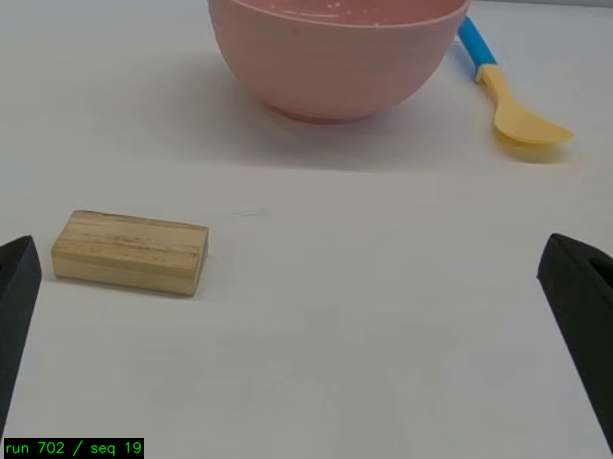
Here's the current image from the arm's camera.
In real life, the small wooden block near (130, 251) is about 6.3 cm long.
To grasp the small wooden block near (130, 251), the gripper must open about 3.1 cm.
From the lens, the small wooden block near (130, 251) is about 27.3 cm away.
